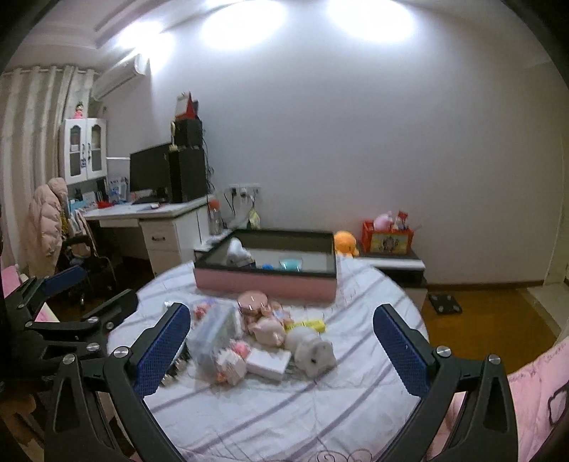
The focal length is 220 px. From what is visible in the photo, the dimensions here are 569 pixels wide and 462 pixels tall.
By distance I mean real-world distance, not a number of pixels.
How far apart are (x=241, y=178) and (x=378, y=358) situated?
4.934 feet

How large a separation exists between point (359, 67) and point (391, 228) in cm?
116.6

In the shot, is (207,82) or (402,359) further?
(207,82)

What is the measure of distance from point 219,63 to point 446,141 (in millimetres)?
1816

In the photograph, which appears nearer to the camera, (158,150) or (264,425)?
(264,425)

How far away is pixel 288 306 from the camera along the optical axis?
1.233ft

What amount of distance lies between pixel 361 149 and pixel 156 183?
156.1 cm

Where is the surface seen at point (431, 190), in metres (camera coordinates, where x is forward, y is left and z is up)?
(1.277, -1.094, 0.383)

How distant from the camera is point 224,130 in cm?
144.0

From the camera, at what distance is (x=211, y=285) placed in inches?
16.69

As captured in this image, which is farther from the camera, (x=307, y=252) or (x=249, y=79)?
(x=249, y=79)

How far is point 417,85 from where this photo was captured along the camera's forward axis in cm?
102.2

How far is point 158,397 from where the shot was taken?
0.18 m

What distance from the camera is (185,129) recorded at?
1219mm

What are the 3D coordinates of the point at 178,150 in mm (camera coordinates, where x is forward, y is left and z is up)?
(1216, 655, 604)

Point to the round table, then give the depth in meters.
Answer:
(356, 391), 0.200 meters

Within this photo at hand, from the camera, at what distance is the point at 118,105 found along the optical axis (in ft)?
4.98

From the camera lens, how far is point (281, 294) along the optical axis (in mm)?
396
